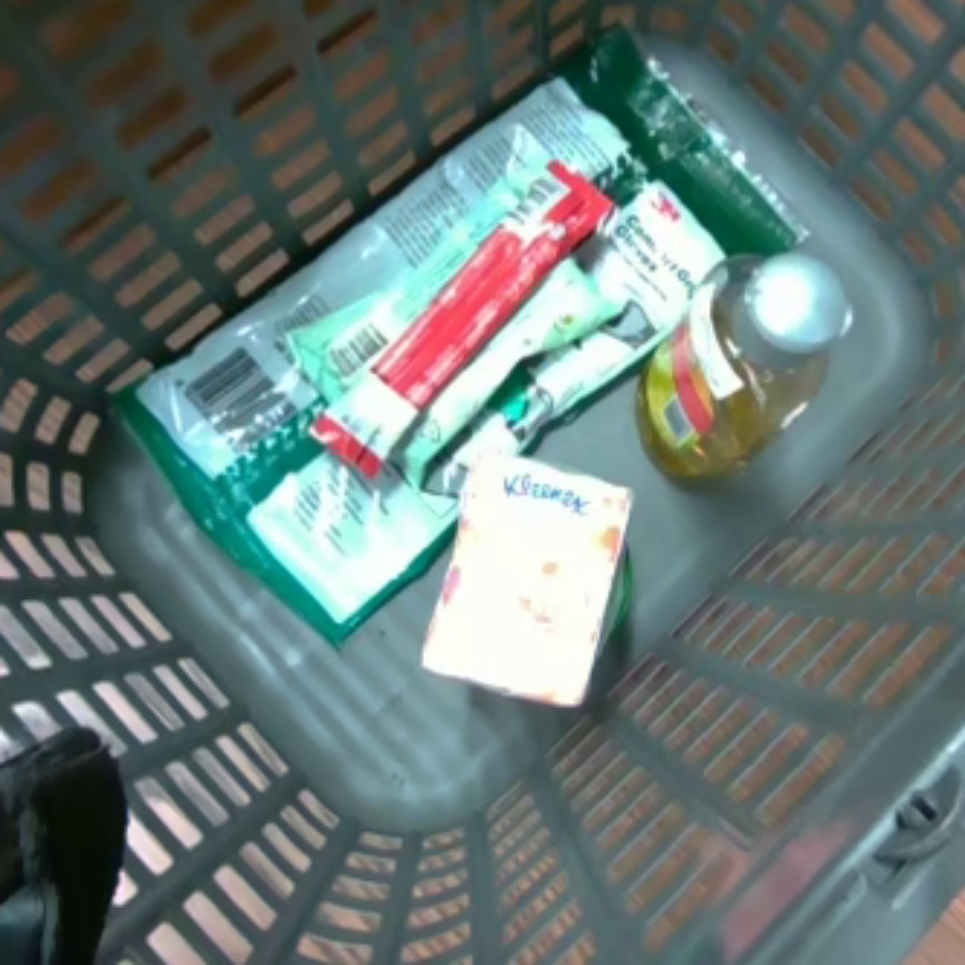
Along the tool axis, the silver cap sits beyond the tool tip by 19.1 centimeters.
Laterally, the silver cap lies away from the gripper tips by 5.3 centimeters right.
